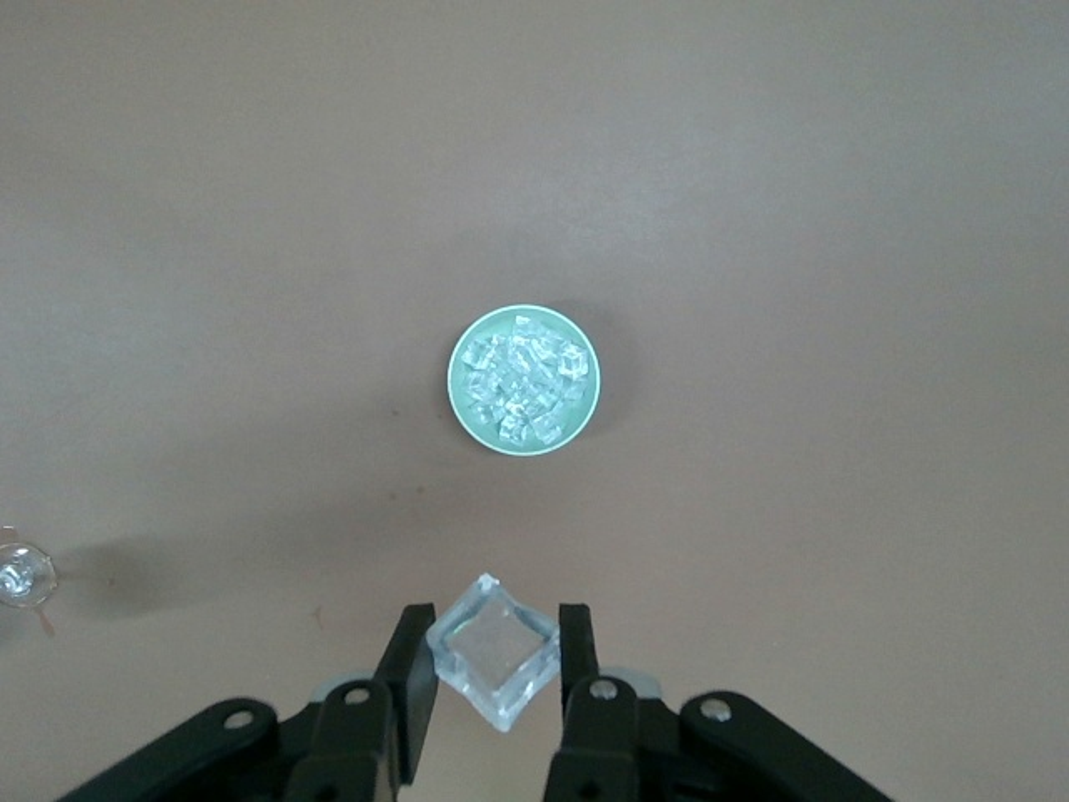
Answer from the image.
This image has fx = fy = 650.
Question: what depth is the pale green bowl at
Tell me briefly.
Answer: Its depth is about 23.1 inches.

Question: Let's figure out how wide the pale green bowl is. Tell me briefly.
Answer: It's about 5.3 inches across.

